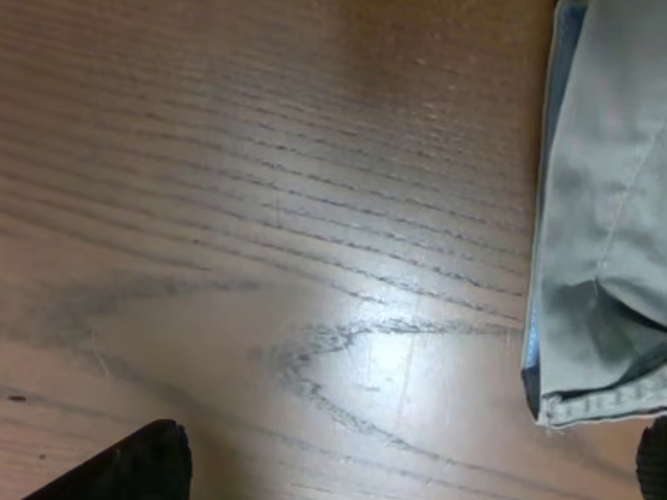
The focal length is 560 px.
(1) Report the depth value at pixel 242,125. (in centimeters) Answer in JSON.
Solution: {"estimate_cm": 19.2}
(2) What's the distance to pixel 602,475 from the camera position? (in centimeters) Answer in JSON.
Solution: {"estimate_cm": 23.8}
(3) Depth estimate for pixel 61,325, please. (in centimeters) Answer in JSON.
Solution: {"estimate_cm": 23.4}
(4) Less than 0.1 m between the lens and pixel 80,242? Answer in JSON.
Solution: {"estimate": false}
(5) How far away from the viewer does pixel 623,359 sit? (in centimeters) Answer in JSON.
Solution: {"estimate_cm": 19.9}
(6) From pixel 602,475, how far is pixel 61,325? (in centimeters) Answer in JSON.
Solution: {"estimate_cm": 23.7}
